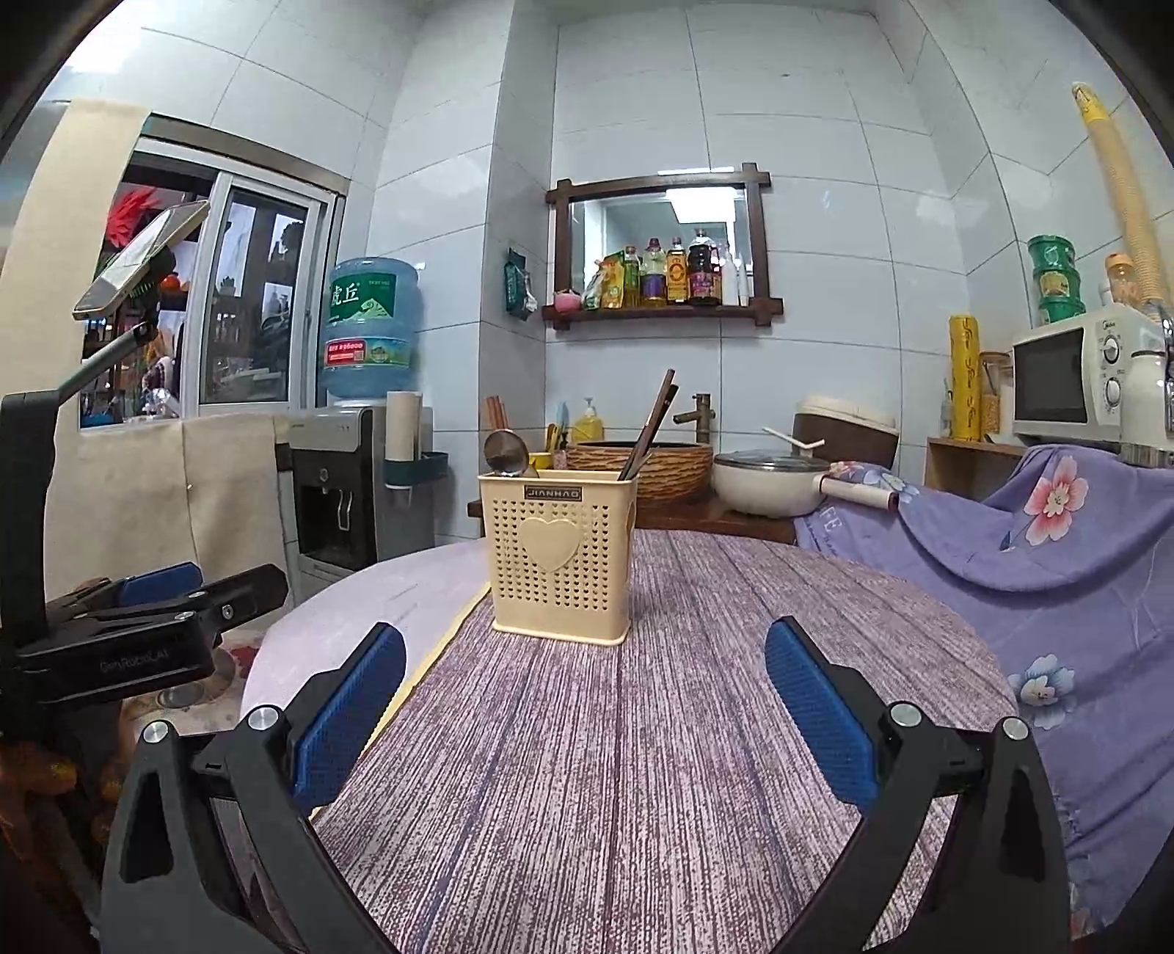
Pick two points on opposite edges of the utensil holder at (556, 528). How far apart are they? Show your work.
Actual span ≈ 13.4 cm
Edges: (488, 554), (628, 559)
Span in the image = √((628 - 488)² + (559 - 554)²) = 140 px
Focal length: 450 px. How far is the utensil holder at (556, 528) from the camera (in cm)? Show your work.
Distance = focal length · actual span / span in the image = 450 · 13.4 / 140 = 43.1 cm
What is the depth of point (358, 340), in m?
1.013
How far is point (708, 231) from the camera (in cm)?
128.3
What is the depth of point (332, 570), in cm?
107.7
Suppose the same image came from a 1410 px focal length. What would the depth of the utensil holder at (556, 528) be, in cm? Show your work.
Distance = focal length · actual span / span in the image = 1410 · 13.4 / 140 = 135.0 cm
